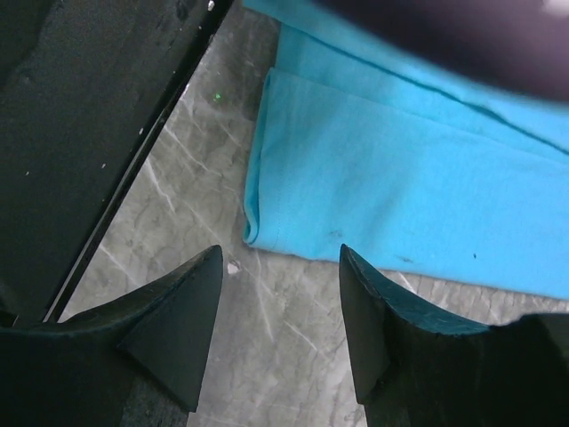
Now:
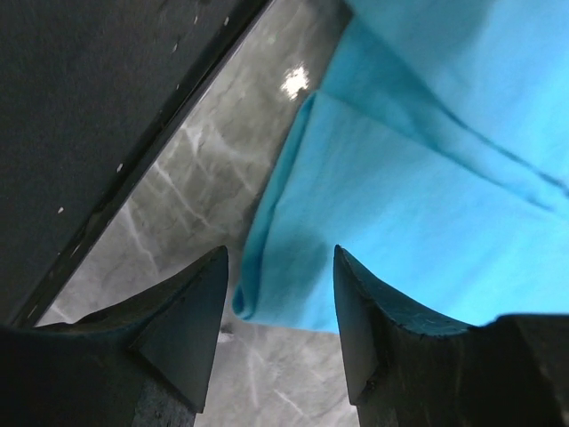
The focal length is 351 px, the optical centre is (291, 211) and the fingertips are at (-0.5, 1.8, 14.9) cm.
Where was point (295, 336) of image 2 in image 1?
[293, 265]
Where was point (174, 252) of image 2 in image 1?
[185, 193]
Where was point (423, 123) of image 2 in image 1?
[354, 79]
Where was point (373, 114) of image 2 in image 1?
[316, 79]
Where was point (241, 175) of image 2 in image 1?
[225, 129]
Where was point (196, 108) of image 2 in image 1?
[187, 85]
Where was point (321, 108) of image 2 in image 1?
[277, 79]
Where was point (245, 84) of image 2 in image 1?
[219, 65]
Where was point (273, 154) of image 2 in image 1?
[245, 111]
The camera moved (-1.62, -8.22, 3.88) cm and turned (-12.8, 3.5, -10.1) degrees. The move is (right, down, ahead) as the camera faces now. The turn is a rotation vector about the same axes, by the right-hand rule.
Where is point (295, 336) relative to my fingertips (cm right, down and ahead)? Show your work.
In image 1: (293, 265)
Lens distortion: small
Without the rotation = (293, 265) rotated by (12.8, -3.5, 10.1) degrees = (269, 184)
Parallax in y = 184 - 336 = -152 px
Pixels from centre = 184 - 211 = -27 px
Depth = (focal length * move down - pixels from centre * move ahead) / parallax = (351 * (-8.22) - (-27) * 3.88) / (-152) = (-2885.22 - (-104.76)) / (-152) = -2780.46 / (-152) = 18.3 cm
Right of the camera = (x - centre x) * depth / focal length = (295 - 291) * 18.3 / 351 = 0.2 cm
Down from the camera = (y - centre y) * depth / focal length = (336 - 211) * 18.3 / 351 = 6.5 cm
From the fingertips = (right, down, depth) - fingertips = (0.2, 6.5, 18.3) - (-0.5, 1.8, 14.9) = (0.7, 4.7, 3.4) cm
Between the fingers? no
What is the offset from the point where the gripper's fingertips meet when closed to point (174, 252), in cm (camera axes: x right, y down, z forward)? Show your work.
In image 1: (185, 193)
Lens distortion: small
Without the rotation = (185, 193) rotated by (12.8, -3.5, 10.1) degrees = (168, 89)
Parallax in y = 89 - 252 = -163 px
Pixels from centre = 89 - 211 = -122 px
Depth = (focal length * move down - pixels from centre * move ahead) / parallax = (351 * (-8.22) - (-122) * 3.88) / (-163) = (-2885.22 - (-473.36)) / (-163) = -2411.86 / (-163) = 14.8 cm
Right of the camera = (x - centre x) * depth / focal length = (174 - 291) * 14.8 / 351 = -4.9 cm
Down from the camera = (y - centre y) * depth / focal length = (252 - 211) * 14.8 / 351 = 1.7 cm
From the fingertips = (right, down, depth) - fingertips = (-4.9, 1.7, 14.8) - (-0.5, 1.8, 14.9) = (-4.4, -0.1, -0.1) cm
Between the fingers? maybe
